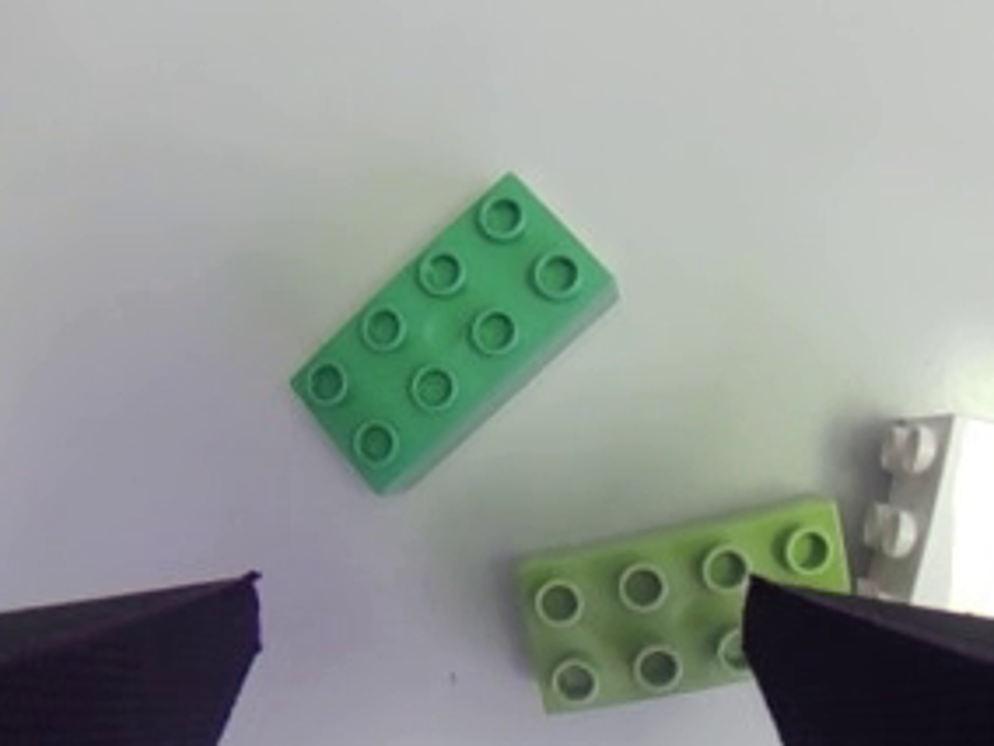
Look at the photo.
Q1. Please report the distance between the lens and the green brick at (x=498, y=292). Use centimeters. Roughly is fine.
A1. Somewhere near 15 centimeters.

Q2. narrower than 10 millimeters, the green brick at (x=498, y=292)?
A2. no

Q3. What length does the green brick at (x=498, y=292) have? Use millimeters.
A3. My estimate is 62 millimeters.

